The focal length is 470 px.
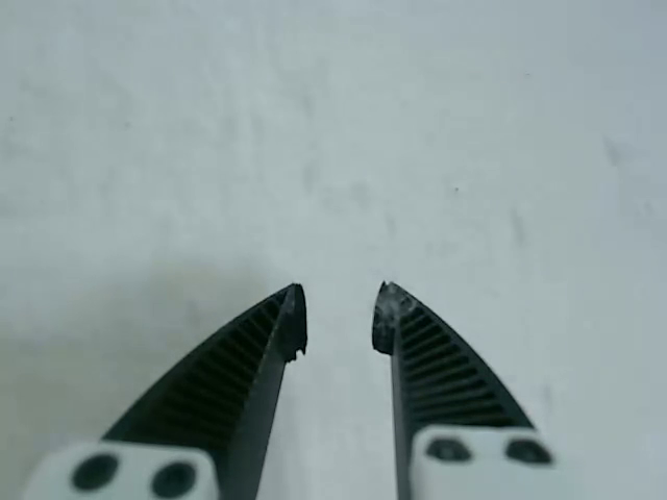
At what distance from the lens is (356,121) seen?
198 millimetres

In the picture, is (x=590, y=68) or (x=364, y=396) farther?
(x=590, y=68)

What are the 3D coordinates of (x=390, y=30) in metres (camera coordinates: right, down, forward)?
(0.021, -0.098, 0.211)

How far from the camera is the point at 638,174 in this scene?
0.240 metres

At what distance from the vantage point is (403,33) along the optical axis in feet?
0.698

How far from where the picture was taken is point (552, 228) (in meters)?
0.216

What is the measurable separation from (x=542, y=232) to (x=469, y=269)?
4.3cm

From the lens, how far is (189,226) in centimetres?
17.1

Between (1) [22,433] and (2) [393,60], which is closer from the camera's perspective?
(1) [22,433]

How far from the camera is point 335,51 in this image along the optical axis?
0.655 feet

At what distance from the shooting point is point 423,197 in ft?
0.655

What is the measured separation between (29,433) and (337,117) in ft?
0.508

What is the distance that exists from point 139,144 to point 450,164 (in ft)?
0.416

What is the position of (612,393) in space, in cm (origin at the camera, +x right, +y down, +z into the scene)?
(11.9, 6.3, 20.9)

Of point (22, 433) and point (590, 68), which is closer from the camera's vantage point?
point (22, 433)

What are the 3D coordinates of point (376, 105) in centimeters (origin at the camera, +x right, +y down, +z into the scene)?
(1.5, -6.2, 20.2)

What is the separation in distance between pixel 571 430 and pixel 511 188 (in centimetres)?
10.7

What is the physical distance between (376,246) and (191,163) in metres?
0.078

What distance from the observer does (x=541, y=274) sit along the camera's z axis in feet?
0.692

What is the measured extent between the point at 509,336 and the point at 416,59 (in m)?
0.129

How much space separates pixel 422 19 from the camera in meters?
0.217
